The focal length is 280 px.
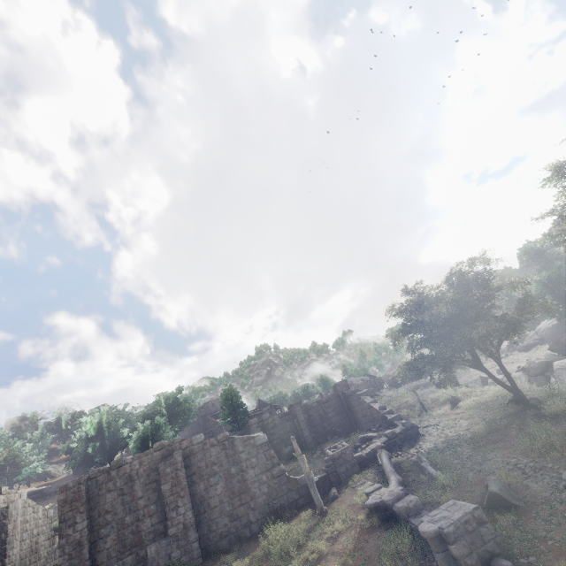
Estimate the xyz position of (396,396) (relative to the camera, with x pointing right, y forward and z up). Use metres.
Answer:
(13.58, 33.81, -13.58)

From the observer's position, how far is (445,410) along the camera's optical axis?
22.1 meters

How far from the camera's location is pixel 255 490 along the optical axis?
52.3ft

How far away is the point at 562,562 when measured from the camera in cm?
699

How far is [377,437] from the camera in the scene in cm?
1888

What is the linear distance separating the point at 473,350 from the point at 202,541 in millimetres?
19256

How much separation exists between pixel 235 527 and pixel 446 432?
520 inches

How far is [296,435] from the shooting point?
84.7 ft

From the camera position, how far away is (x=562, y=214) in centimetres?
1488

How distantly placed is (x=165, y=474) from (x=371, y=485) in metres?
11.1

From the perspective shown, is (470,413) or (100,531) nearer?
(100,531)

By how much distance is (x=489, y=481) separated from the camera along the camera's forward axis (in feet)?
32.4

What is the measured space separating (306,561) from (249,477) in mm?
5862

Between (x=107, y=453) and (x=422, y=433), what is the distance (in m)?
51.8

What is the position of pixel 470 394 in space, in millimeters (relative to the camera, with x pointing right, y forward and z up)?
(16028, 24250, -9586)

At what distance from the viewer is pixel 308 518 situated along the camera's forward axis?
14117 mm

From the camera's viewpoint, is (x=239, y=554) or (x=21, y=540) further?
(x=21, y=540)

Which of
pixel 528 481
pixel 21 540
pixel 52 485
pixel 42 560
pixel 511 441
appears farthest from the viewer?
pixel 52 485

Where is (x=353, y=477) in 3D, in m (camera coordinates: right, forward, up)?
(3.96, 15.94, -10.93)

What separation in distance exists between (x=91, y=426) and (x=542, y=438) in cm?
5741

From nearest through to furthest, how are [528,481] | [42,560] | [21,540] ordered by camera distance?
1. [528,481]
2. [21,540]
3. [42,560]

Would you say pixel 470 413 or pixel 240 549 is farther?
pixel 470 413

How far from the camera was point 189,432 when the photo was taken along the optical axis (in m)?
72.6
